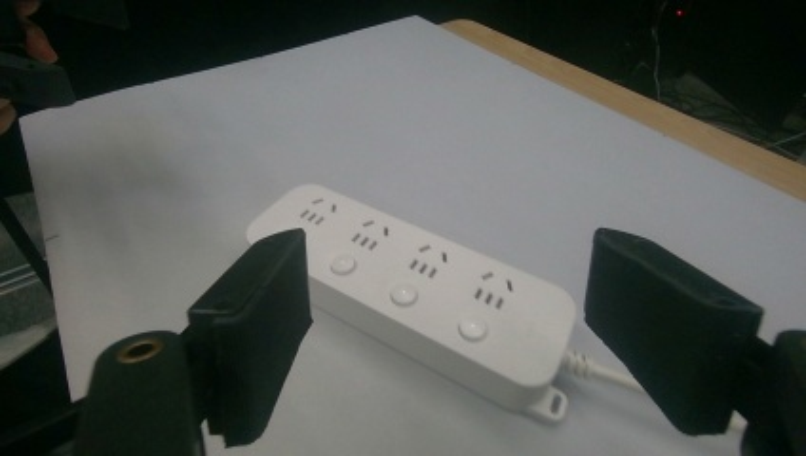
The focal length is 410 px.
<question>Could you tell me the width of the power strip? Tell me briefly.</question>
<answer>It's about 0.072 meters across.</answer>
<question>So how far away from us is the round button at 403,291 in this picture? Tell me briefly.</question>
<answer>0.234 meters, roughly.</answer>
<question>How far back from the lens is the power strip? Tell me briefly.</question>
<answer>Looks like 0.224 meters.</answer>
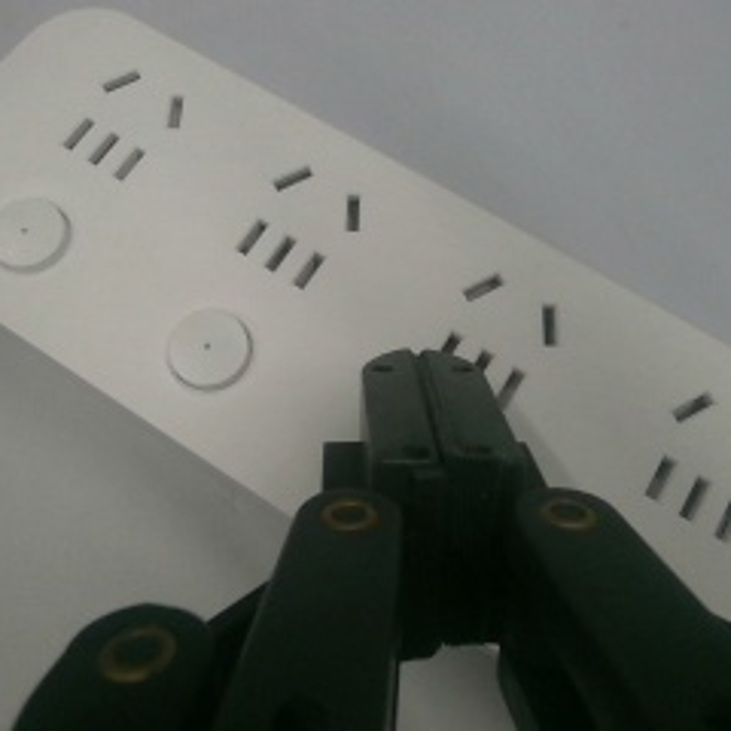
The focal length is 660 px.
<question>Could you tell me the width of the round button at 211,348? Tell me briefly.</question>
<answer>It's about 0.015 meters across.</answer>
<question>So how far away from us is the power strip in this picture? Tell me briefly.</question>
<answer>0.124 meters, roughly.</answer>
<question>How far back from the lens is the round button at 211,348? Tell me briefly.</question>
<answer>Looks like 0.117 meters.</answer>
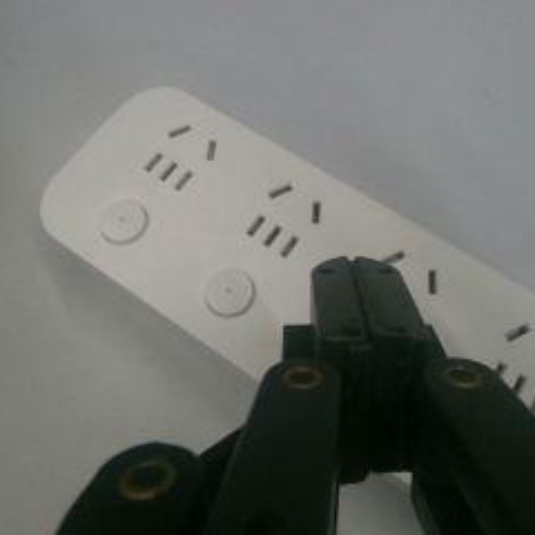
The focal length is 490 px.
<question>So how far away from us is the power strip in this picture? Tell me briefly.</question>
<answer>0.155 meters, roughly.</answer>
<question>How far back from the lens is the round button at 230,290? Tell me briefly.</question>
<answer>Looks like 0.145 meters.</answer>
